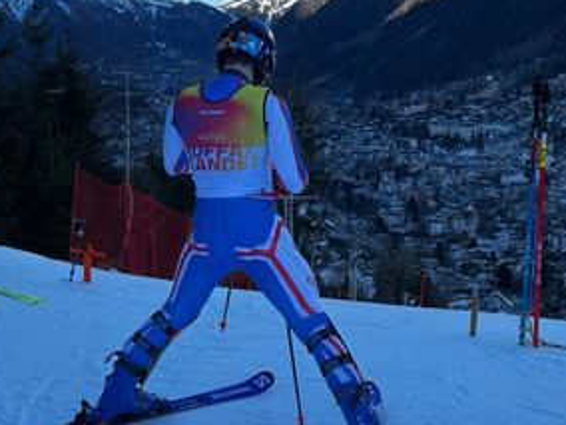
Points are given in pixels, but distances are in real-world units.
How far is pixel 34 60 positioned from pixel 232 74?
31.6m

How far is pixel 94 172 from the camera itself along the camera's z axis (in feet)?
101

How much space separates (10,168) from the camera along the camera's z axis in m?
26.5

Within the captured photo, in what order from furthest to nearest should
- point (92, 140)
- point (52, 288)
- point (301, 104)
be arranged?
1. point (92, 140)
2. point (301, 104)
3. point (52, 288)

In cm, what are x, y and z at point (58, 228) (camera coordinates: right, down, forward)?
(-791, 55, 2570)

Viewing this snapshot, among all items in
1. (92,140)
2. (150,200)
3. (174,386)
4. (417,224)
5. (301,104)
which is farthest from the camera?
(417,224)

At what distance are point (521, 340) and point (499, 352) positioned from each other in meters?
0.42

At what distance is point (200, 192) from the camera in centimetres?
358

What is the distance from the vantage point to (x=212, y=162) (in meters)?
3.48

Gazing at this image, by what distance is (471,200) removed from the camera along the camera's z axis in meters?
48.2

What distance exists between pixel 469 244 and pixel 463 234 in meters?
1.91

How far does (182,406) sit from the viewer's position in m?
4.26

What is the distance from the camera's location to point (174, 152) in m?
3.67

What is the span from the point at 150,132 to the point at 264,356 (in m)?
37.4

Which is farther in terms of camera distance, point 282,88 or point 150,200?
point 282,88

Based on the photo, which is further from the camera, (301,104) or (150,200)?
(301,104)

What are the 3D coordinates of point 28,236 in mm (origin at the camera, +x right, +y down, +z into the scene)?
(-9412, 875, 26843)

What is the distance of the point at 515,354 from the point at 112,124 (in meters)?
38.0

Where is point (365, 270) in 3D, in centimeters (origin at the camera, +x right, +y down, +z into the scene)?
(362, 260, 3426)

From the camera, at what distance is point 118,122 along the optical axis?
4178cm

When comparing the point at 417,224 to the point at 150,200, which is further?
the point at 417,224

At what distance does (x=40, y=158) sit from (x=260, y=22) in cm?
2751

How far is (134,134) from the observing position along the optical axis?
4173cm
